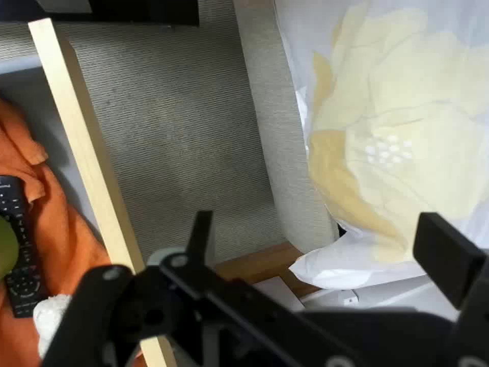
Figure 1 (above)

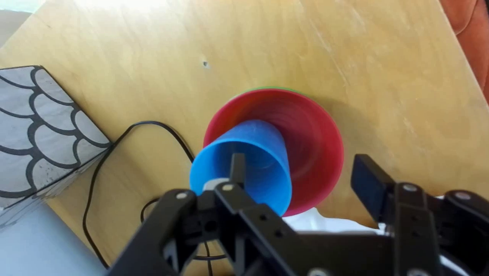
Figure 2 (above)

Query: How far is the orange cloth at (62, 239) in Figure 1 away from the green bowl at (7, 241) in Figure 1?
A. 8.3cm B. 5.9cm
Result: A
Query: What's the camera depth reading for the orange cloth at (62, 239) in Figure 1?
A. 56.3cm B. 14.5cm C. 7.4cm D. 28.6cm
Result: A
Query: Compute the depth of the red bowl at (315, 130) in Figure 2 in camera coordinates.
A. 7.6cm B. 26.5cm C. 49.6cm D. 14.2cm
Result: B
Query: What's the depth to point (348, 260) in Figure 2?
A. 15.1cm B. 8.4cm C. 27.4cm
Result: B
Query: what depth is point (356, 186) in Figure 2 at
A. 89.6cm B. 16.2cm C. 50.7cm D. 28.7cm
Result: B
